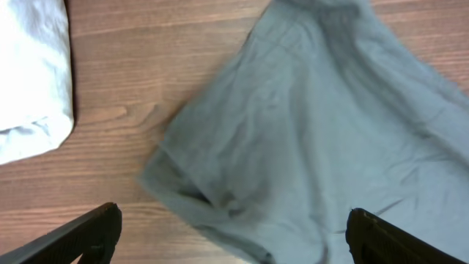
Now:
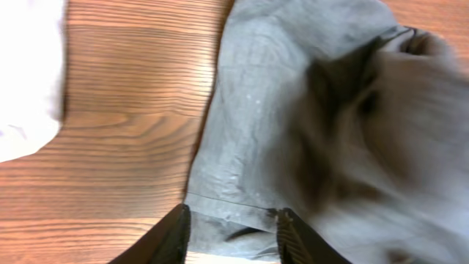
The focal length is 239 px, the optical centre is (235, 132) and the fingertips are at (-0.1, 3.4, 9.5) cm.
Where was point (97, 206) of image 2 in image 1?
[110, 192]
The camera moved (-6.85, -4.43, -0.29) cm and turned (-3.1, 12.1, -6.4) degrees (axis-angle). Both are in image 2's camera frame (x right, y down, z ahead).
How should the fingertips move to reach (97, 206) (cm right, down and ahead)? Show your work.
Match in image 1: (110, 192)
Lens distortion: small
Without the rotation = (110, 192) rotated by (3.1, -12.1, 6.4) degrees = (32, 167)
Shift in x = 32 - 97 = -65 px
Pixels from centre = 32 - 235 = -203 px
Depth = (focal length * move right - pixels from centre * move ahead) / shift = (239 * (-6.85) - (-203) * (-0.29)) / (-65) = (-1637.15 - 58.87) / (-65) = -1696.02 / (-65) = 26.1 cm
Right of the camera ≈ -15.2 cm
Down from the camera ≈ 8.2 cm
From the fingertips = (right, down, depth) - fingertips = (-15.2, 8.2, 26.1) - (-0.1, 3.4, 9.5) = (-15.1, 4.8, 16.6) cm
Between the fingers? no
